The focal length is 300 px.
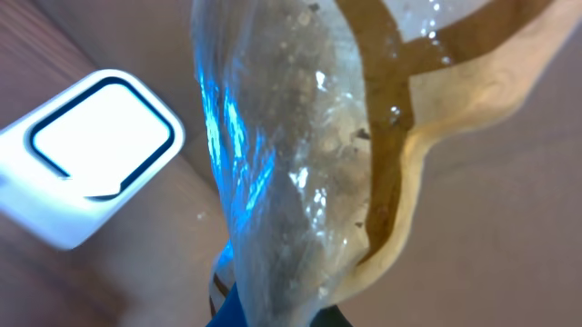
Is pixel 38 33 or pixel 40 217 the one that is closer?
pixel 40 217

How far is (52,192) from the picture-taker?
20.8 centimetres

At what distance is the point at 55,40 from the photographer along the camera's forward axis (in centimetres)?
30.2

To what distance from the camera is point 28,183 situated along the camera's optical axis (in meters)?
0.204

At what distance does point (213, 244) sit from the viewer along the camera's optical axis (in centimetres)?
33.6

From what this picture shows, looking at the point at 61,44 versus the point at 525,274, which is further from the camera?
the point at 61,44

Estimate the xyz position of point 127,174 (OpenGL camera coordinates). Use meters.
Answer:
(-0.127, -0.010, -0.232)

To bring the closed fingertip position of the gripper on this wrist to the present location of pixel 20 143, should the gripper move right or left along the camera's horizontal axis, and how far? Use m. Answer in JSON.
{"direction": "left", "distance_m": 0.183}

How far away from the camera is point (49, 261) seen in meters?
0.237

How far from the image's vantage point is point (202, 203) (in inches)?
13.62

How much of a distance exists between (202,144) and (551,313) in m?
0.413

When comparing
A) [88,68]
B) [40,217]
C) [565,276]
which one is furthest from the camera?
[88,68]

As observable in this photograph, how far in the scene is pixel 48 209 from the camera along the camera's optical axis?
0.713ft

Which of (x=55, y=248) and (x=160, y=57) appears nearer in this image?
(x=55, y=248)

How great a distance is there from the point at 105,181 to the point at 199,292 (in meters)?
0.155

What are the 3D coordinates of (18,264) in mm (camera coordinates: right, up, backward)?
(-207, -79, -225)

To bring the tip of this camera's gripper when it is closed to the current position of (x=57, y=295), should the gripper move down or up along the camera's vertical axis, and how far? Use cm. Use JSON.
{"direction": "down", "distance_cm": 7.2}

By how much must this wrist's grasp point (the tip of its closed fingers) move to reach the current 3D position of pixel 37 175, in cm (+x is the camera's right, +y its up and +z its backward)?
(-17.4, 2.5, -10.9)

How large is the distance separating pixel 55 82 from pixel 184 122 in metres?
0.125

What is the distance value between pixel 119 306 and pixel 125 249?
0.049 metres

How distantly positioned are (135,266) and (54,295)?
61 mm

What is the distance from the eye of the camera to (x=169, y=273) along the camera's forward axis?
294 millimetres

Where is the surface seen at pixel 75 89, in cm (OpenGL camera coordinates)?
(-16.0, 5.5, -22.1)

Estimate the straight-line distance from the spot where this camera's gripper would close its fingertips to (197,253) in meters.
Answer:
0.254

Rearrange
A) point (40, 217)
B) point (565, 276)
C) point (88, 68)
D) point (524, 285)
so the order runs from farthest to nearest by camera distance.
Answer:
point (88, 68) > point (524, 285) > point (565, 276) > point (40, 217)

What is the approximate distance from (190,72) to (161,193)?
0.133 metres

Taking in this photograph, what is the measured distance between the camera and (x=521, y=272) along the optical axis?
280 millimetres
